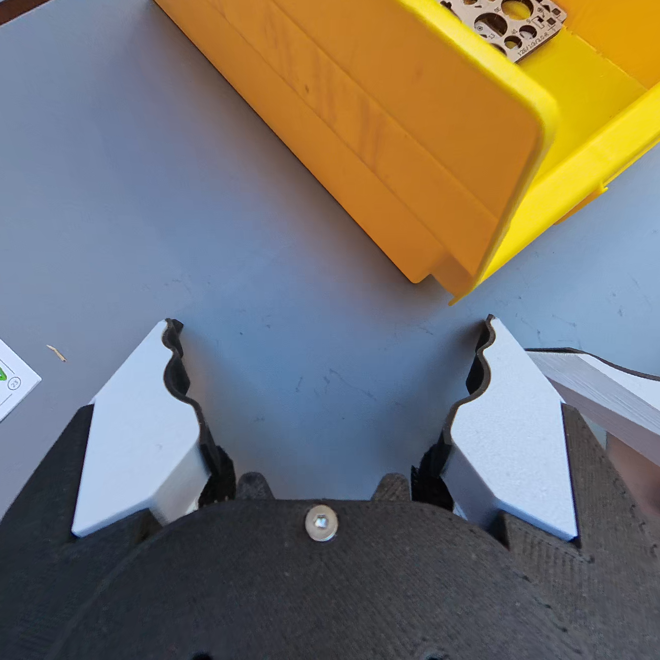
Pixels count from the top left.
Estimate how far from the lens the small wood splinter at x=56, y=352 is. (Unit: m) No need to be exact. Use a full sentence. The small wood splinter at x=56, y=352 lies at roughly 0.14 m from the camera.
Estimate how far from the lens the sheet at x=514, y=24 is. (Unit: m) No need to be exact. Use a full sentence. The sheet at x=514, y=24 lies at roughly 0.16 m from the camera.
Estimate how far from the lens the spot at pixel x=593, y=54 is. (Unit: m) No need to be exact. Use a full sentence. The spot at pixel x=593, y=54 lies at roughly 0.17 m from the camera.
Estimate how far from the lens the spot at pixel x=108, y=106 is. (Unit: m) No need to be exact. Use a full sentence. The spot at pixel x=108, y=106 lies at roughly 0.17 m from the camera.
Estimate how far from the lens the spot at pixel x=362, y=323 is. (Unit: m) No need to be exact. Use a full sentence. The spot at pixel x=362, y=323 lies at roughly 0.14 m from the camera.
